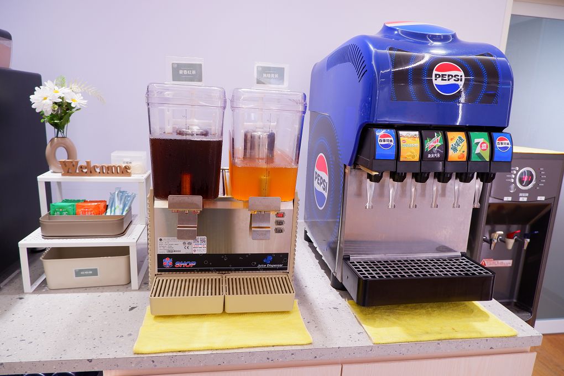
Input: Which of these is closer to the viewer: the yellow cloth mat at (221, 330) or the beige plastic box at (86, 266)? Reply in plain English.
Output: Of the two, the yellow cloth mat at (221, 330) and the beige plastic box at (86, 266), the one nearest the camera is the yellow cloth mat.
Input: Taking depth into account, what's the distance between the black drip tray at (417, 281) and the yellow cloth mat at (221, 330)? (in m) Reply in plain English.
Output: distance from the black drip tray at (417, 281) to the yellow cloth mat at (221, 330) is roughly 0.54 meters
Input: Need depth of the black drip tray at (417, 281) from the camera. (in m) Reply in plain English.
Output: The range from the camera to the black drip tray at (417, 281) is 1.32 meters.
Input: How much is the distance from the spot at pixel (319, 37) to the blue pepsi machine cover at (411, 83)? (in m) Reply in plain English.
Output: The Euclidean distance from the spot at pixel (319, 37) to the blue pepsi machine cover at (411, 83) measures 0.77 meters.
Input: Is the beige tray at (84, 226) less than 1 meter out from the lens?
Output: no
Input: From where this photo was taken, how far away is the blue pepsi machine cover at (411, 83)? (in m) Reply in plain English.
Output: In this image, the depth of the blue pepsi machine cover at (411, 83) is roughly 1.25 meters.
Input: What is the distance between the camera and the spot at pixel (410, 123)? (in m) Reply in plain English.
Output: Relative to the camera, the spot at pixel (410, 123) sits at a depth of 1.26 meters.
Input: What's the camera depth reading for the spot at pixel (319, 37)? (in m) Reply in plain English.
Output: The spot at pixel (319, 37) has a depth from the camera of 1.92 meters.
